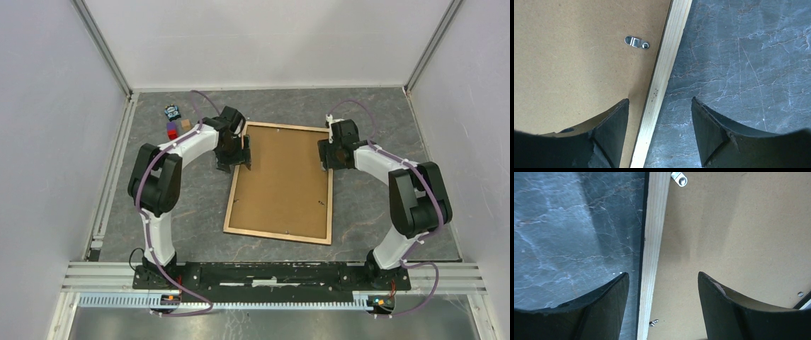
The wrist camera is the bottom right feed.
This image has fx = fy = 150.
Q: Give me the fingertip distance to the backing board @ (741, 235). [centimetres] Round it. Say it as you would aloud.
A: Ten centimetres.
